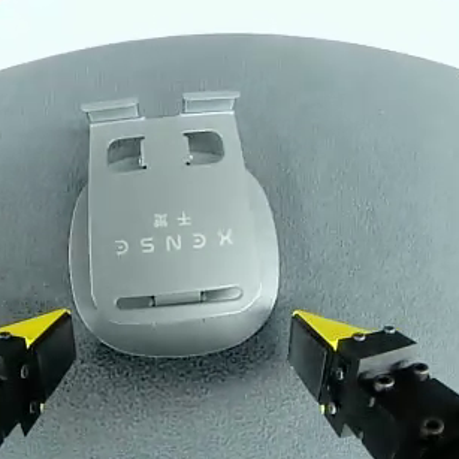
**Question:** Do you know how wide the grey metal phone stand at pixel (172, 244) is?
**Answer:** 8.3 centimeters.

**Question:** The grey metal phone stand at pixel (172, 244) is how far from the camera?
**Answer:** 10.4 centimeters.

